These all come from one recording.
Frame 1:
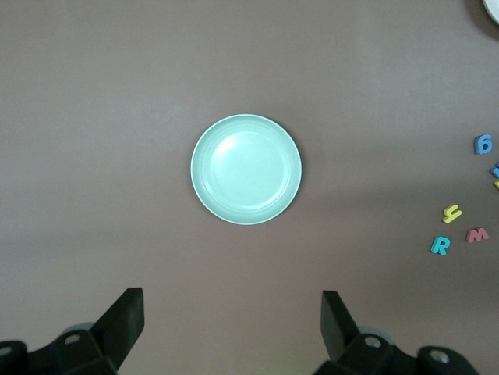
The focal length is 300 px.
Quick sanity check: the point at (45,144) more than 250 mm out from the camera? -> yes
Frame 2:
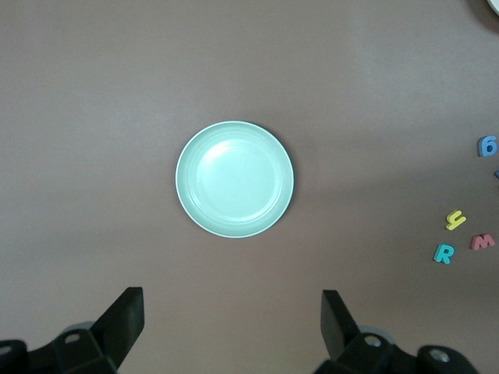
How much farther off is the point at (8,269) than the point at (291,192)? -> ~80 mm
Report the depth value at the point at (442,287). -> ~562 mm
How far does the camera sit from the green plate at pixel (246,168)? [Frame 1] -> ~565 mm
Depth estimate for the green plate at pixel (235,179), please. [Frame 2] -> ~531 mm
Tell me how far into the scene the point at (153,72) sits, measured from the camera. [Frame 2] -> ~505 mm
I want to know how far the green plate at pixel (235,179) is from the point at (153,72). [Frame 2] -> ~226 mm
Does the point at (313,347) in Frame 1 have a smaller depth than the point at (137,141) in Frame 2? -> no
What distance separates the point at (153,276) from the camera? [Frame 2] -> ~578 mm
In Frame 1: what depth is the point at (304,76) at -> ~534 mm
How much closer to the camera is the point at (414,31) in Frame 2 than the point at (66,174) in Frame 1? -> 108 mm
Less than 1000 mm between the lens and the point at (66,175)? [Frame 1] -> yes
